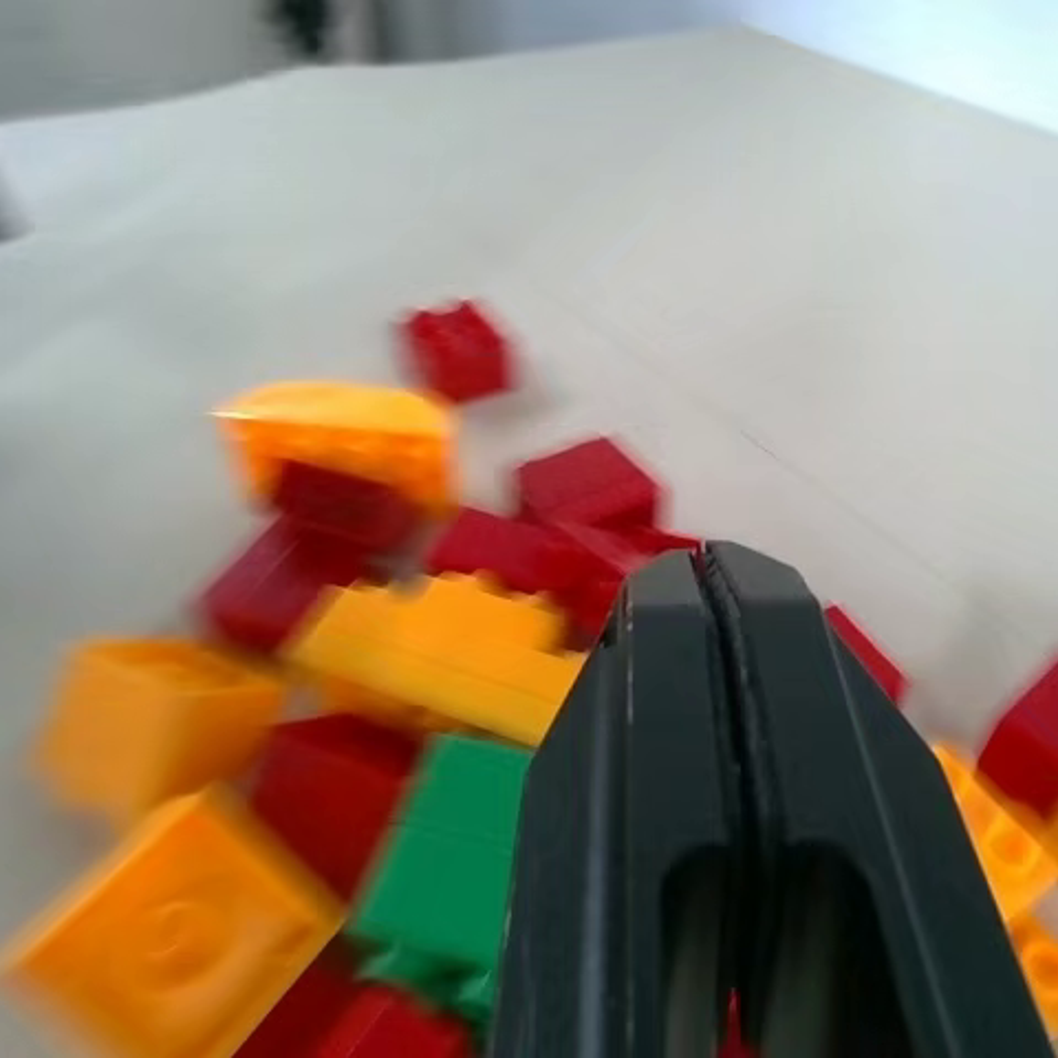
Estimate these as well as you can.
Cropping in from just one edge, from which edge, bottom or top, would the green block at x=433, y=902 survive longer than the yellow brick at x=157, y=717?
top
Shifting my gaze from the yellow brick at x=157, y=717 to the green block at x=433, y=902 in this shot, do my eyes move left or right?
right
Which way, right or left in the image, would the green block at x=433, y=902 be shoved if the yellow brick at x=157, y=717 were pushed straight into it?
right
